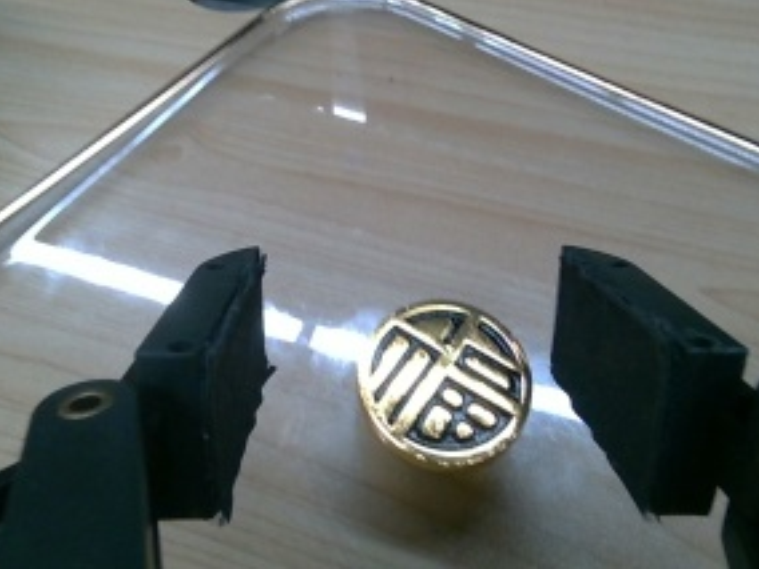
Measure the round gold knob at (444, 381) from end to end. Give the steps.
True span ≈ 3.2 cm
Edge pixels: (444, 303), (444, 468)
Span in pixels = 468 - 303 = 165 px
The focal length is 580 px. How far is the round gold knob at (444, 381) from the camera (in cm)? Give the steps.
Depth = focal length · true span / span in pixels = 580 · 3.2 / 165 = 11.2 cm
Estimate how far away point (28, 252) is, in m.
0.161
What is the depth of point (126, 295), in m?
0.153
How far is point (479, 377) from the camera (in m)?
0.114
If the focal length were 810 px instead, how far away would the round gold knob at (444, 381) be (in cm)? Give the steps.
Depth = focal length · true span / span in pixels = 810 · 3.2 / 165 = 15.7 cm
